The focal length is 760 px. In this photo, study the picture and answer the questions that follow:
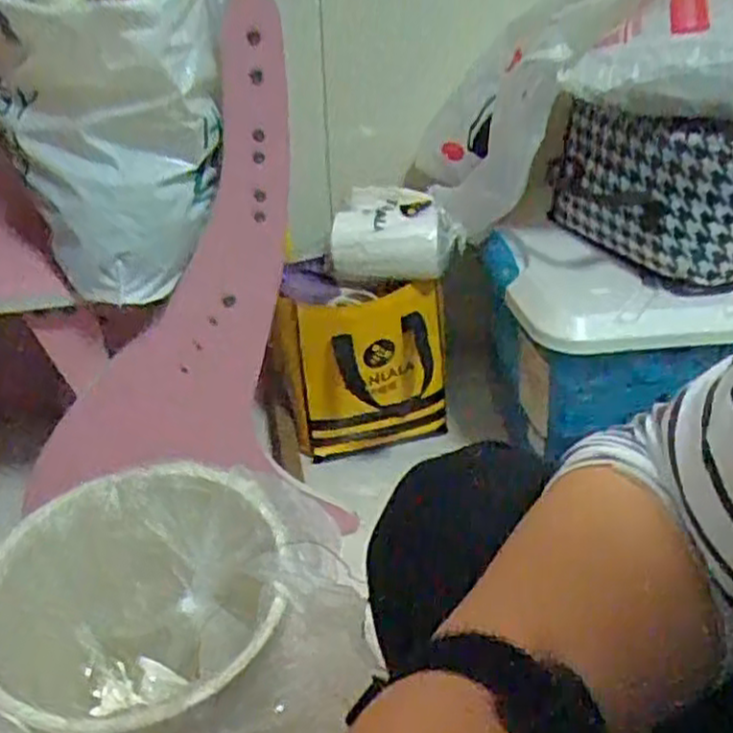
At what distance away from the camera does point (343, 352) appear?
100.6 centimetres

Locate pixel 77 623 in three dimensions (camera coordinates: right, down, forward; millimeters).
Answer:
(-266, 236, 701)

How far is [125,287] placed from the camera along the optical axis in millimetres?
702

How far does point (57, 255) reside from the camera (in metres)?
0.697

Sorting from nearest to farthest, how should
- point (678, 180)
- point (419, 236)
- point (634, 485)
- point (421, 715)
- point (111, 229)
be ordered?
point (421, 715) → point (634, 485) → point (111, 229) → point (678, 180) → point (419, 236)

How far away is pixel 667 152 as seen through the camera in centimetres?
81.7

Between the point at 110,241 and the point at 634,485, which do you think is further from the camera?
the point at 110,241

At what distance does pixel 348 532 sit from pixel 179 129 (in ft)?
1.794

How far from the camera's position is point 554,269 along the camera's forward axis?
0.923 meters

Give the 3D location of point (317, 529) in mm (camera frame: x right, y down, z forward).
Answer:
(-44, 145, 678)

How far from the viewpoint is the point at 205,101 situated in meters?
0.665

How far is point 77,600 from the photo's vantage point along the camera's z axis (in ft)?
2.282

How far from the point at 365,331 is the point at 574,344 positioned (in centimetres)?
28.5

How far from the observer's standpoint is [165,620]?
0.718m

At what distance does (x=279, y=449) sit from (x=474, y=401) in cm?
28.7

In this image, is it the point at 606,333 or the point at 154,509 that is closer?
the point at 154,509

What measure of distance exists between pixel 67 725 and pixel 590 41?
0.782m

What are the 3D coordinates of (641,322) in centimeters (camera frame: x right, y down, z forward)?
(30.4, -4.8, 84.3)

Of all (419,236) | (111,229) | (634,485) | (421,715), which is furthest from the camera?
(419,236)

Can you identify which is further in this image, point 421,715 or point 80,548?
point 80,548

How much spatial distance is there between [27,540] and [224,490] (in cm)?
17.6

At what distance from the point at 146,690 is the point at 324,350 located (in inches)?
17.91

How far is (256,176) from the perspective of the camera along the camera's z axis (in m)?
0.700
